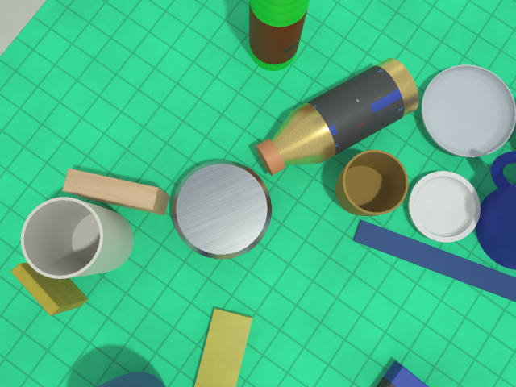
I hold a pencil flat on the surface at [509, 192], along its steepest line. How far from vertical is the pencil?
~1 degree
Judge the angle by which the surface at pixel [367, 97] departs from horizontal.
~0 degrees
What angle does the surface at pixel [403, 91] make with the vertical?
~68 degrees
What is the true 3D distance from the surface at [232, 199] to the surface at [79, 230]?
~5.7 inches
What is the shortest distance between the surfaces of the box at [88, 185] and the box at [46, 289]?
~2.4 inches
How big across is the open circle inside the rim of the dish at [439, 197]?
~2.2 inches
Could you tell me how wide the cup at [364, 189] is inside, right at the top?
~2.0 inches
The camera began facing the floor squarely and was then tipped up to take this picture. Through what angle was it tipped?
~7 degrees
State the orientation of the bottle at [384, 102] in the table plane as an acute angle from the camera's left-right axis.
~30 degrees
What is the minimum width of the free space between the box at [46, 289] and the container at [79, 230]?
~0.6 inches
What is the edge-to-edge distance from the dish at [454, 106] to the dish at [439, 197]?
~0.6 inches
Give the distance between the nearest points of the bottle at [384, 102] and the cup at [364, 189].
~0.5 inches
